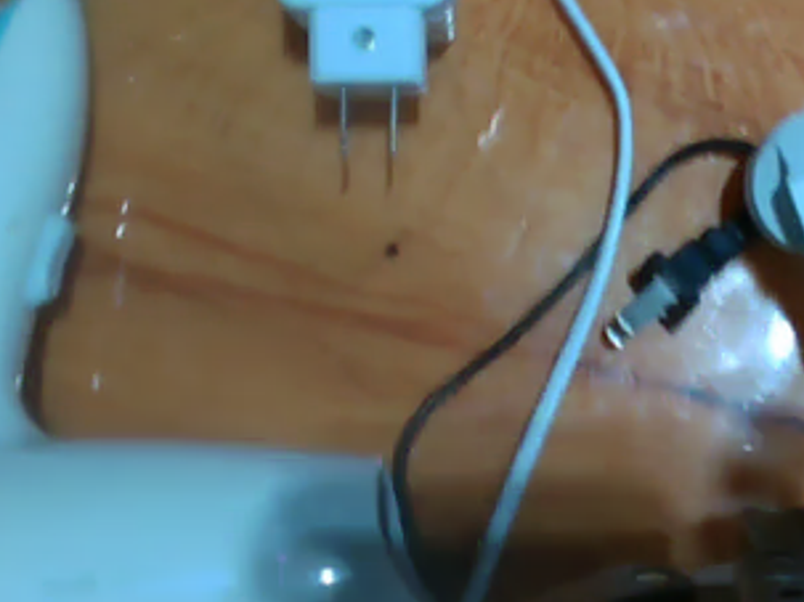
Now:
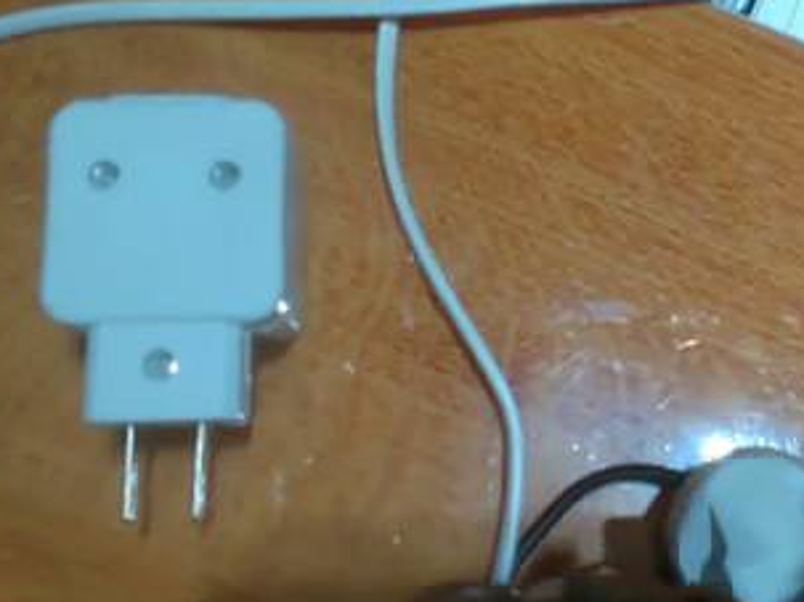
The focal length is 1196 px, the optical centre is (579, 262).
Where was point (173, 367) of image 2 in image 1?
[373, 43]
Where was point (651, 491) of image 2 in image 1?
[731, 164]
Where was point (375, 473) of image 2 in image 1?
[516, 145]
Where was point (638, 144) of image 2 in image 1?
out of view
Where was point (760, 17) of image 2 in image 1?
out of view
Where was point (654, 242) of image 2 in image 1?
out of view
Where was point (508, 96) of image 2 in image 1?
out of view
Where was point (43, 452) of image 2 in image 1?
[264, 128]
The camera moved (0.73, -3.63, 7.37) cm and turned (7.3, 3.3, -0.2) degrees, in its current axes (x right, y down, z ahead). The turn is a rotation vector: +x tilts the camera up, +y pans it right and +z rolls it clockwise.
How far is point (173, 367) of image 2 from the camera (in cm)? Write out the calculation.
In image 1: (373, 43)
Lens distortion: small
Without the rotation = (373, 43) rotated by (-7.3, -3.3, 0.2) degrees = (305, 195)
Shift in y = 195 - 367 = -172 px
Pixels from centre = 195 - 262 = -67 px
Depth = (focal length * move down - pixels from centre * move ahead) / shift = (1196 * (-3.63) - (-67) * 7.37) / (-172) = (-4341.48 - (-493.79)) / (-172) = -3847.69 / (-172) = 22.4 cm
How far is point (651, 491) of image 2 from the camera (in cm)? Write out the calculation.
In image 1: (731, 164)
Lens distortion: small
Without the rotation = (731, 164) rotated by (-7.3, -3.3, 0.2) degrees = (661, 317)
Shift in y = 317 - 491 = -174 px
Pixels from centre = 317 - 262 = 55 px
Depth = (focal length * move down - pixels from centre * move ahead) / shift = (1196 * (-3.63) - 55 * 7.37) / (-174) = (-4341.48 - 405.35) / (-174) = -4746.83 / (-174) = 27.3 cm
